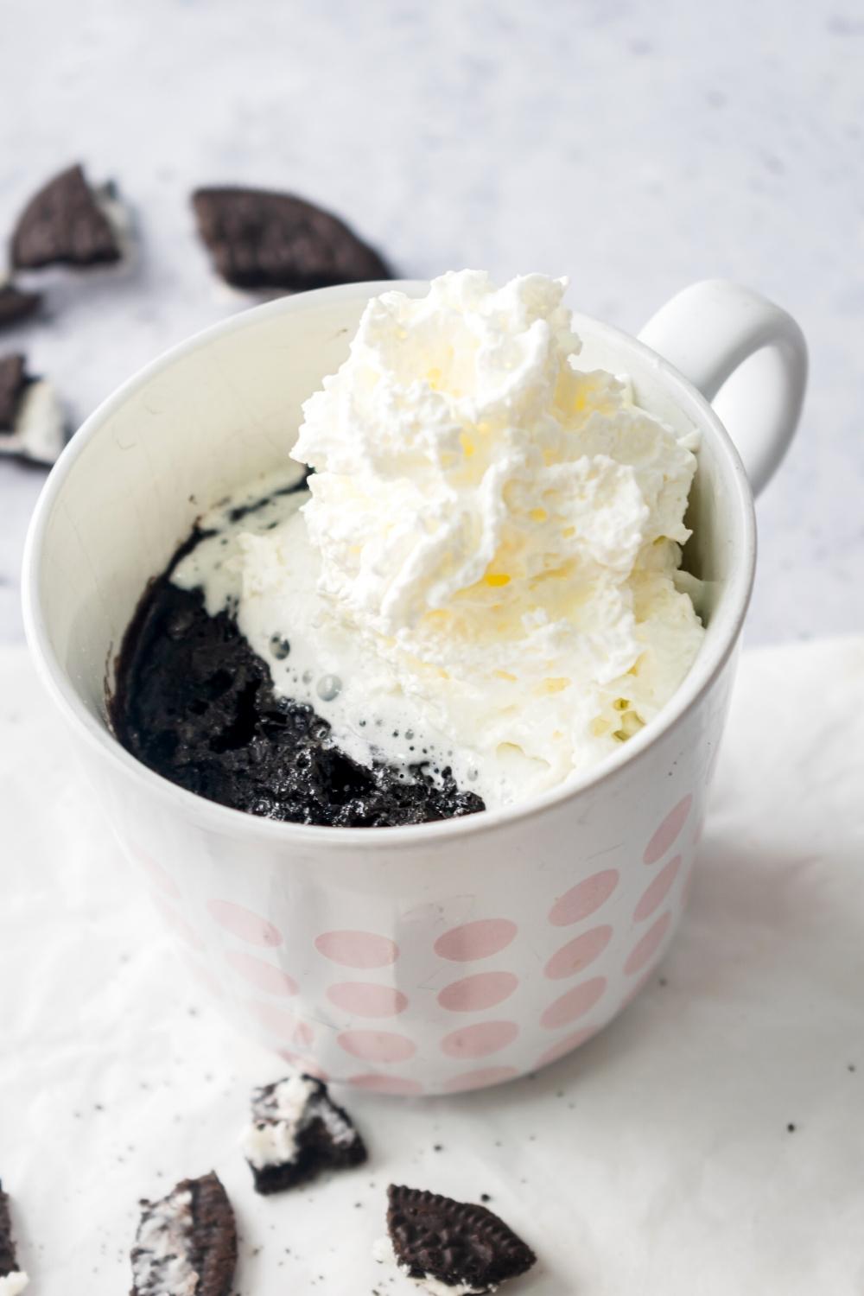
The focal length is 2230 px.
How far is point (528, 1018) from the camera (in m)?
0.26
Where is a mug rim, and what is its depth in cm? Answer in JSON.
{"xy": [431, 829], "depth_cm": 22.4}
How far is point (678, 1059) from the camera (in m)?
0.28
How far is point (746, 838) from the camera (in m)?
0.31
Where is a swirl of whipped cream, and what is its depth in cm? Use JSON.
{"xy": [479, 543], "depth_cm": 24.1}
